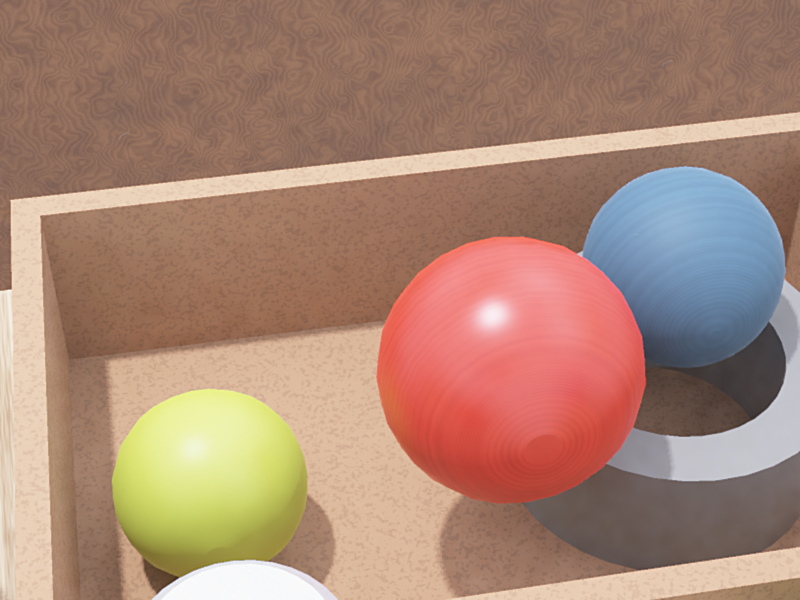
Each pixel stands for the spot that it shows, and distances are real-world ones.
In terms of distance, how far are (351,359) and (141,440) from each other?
12.2 cm

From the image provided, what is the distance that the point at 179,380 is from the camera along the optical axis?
1.969 ft

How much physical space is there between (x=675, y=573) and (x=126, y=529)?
0.174 meters

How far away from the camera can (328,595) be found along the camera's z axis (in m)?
0.376

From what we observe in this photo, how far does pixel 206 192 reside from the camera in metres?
0.566

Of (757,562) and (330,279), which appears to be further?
(330,279)

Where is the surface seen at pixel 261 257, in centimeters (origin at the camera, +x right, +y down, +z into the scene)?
(-5.0, -1.5, 58.9)

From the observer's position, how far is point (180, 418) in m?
0.505

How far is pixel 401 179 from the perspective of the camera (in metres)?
0.575

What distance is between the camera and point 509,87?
3.507ft

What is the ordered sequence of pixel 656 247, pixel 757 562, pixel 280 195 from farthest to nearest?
pixel 280 195
pixel 656 247
pixel 757 562

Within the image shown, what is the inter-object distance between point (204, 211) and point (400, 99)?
50.2 centimetres

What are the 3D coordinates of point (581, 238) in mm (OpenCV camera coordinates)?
(68, -23, 611)

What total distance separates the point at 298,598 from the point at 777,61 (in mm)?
818

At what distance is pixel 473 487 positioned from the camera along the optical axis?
47.2 centimetres

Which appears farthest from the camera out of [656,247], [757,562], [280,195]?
[280,195]

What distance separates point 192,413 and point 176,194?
95 mm

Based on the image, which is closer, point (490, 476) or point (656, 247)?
point (490, 476)

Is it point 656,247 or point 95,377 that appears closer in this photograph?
point 656,247

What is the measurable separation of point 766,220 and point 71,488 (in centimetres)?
24.7

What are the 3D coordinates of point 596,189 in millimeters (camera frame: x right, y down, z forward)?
(72, -41, 595)

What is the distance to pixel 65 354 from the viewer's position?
1.948ft

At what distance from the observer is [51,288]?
567 mm
